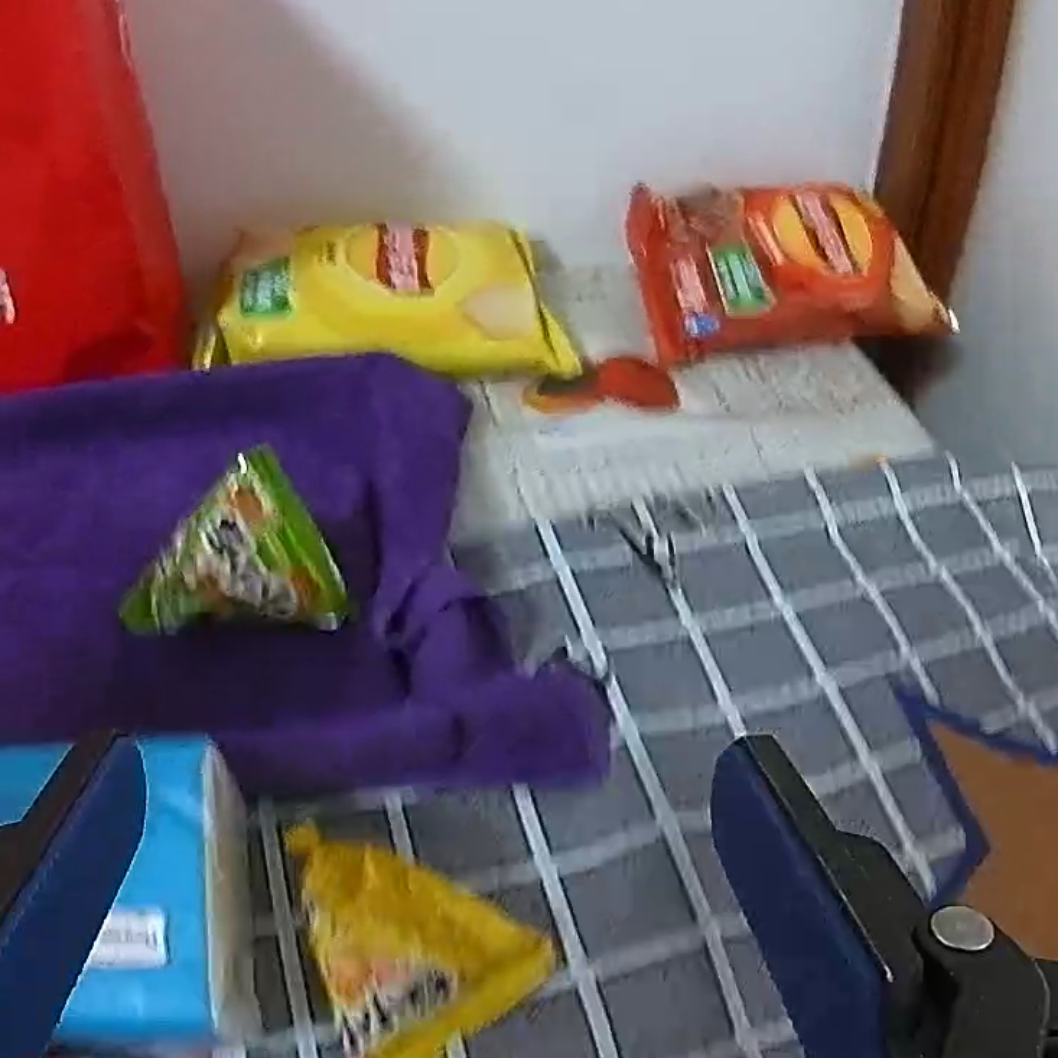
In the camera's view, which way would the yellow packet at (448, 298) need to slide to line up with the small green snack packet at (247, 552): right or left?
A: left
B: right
A
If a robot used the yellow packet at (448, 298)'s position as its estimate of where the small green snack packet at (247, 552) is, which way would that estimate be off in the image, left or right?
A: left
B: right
B
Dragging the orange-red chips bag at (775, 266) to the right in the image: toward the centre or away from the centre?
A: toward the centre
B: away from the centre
B
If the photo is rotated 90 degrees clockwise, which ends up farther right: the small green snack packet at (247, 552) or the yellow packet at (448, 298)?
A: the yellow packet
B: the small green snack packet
A
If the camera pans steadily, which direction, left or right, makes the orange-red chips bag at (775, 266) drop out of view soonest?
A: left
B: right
A
